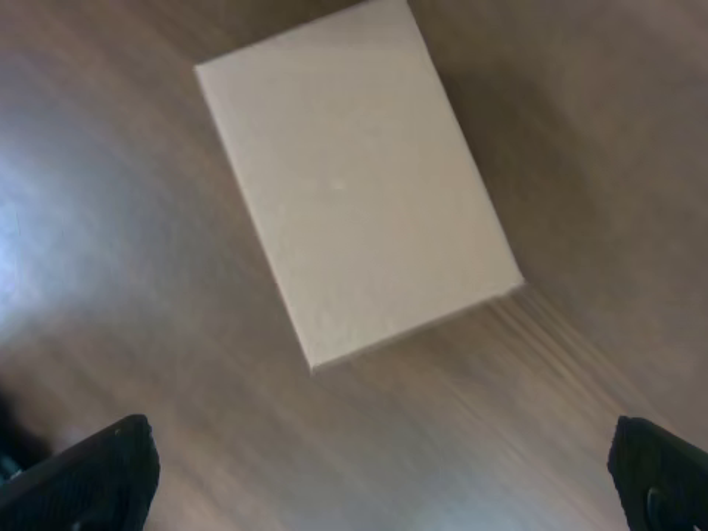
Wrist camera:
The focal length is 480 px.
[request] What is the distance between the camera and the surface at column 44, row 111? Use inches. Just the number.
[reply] 16.5
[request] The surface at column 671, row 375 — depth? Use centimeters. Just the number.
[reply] 36.8
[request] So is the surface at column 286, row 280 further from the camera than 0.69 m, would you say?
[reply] No.
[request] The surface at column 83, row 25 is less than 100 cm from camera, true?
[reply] Yes.
